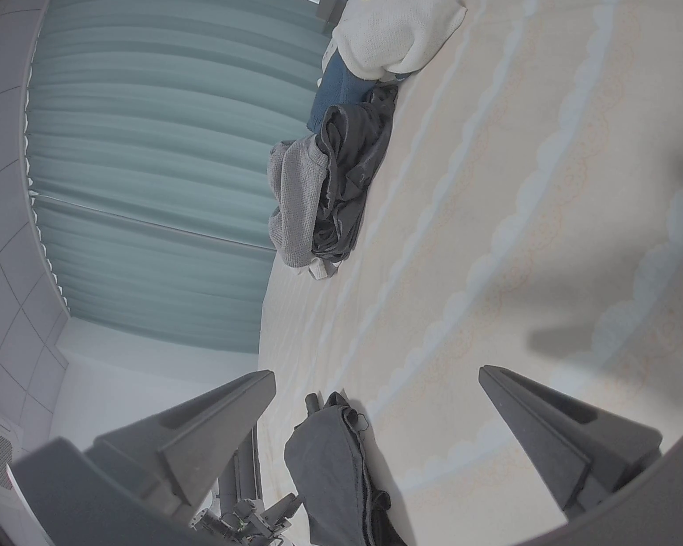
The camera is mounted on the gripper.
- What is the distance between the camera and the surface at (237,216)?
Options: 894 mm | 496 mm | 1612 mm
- 1612 mm
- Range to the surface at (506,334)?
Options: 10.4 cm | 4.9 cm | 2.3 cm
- 10.4 cm
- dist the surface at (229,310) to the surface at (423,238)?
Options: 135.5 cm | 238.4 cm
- 238.4 cm
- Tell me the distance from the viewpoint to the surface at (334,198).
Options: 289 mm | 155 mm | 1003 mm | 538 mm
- 289 mm
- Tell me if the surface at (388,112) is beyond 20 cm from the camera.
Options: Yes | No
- Yes
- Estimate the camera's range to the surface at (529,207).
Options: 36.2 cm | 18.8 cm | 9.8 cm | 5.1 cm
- 9.8 cm
